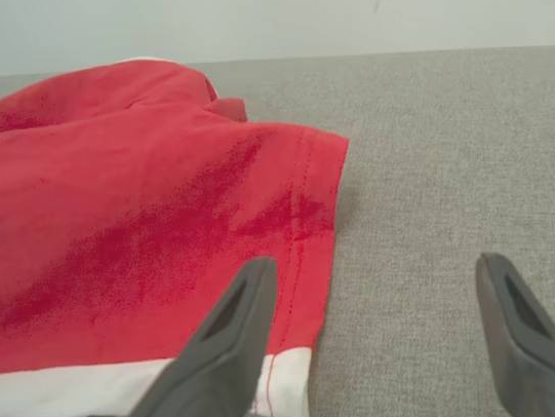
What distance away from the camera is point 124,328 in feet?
0.673

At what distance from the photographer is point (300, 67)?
0.426 metres

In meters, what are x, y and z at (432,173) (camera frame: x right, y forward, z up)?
(0.077, 0.245, 0.019)

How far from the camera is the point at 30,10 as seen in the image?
0.770m

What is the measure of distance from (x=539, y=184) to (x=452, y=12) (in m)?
0.425

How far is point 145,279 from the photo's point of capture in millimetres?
213

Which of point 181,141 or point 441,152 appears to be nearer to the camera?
point 181,141

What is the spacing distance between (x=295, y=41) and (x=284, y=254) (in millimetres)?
509

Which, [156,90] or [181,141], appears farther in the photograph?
[156,90]

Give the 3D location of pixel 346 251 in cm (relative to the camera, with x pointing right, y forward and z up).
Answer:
(2.9, 21.6, -1.8)

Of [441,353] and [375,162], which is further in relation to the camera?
[375,162]

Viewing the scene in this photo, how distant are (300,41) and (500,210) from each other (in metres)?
0.497

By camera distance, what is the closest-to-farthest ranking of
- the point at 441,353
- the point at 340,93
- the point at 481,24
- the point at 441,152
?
the point at 441,353 < the point at 441,152 < the point at 340,93 < the point at 481,24

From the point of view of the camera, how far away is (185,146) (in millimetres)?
213

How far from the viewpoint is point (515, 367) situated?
0.077m

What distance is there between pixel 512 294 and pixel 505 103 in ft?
0.783

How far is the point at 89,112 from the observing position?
284 mm

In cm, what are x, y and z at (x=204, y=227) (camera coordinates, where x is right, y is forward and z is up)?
(-2.8, 21.5, -0.8)

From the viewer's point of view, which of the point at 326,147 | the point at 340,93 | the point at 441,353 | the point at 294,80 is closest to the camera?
the point at 441,353

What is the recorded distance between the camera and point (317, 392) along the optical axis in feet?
0.550

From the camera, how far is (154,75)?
0.288 m

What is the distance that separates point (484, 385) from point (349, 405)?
4.6 centimetres

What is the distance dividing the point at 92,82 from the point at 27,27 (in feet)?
1.877
